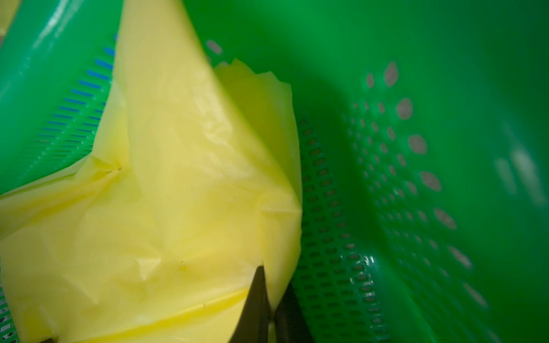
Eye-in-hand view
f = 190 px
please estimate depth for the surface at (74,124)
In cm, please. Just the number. 12.3
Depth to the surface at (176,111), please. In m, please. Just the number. 0.067
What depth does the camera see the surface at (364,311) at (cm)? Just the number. 13.2
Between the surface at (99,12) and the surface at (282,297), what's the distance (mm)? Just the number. 120
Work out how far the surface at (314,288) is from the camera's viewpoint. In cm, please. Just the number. 14.5
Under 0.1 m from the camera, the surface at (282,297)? Yes.
